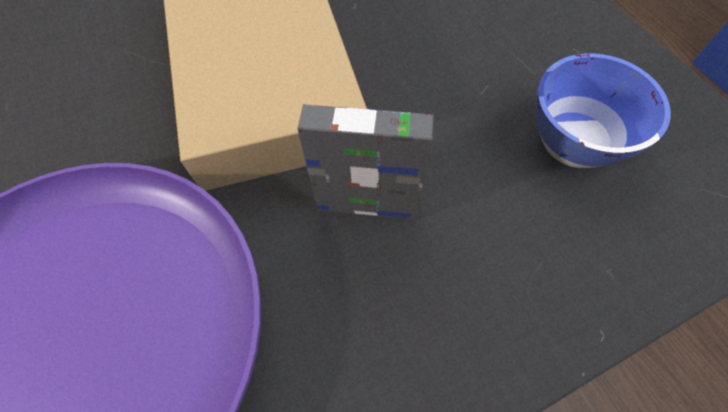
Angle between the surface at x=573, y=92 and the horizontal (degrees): 66
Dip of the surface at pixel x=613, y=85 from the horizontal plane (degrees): 72
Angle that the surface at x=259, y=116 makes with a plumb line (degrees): 90
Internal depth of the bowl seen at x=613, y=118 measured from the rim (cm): 5
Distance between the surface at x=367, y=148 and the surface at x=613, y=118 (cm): 24
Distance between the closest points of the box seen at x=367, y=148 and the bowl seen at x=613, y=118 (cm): 10
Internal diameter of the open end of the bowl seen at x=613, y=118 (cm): 9
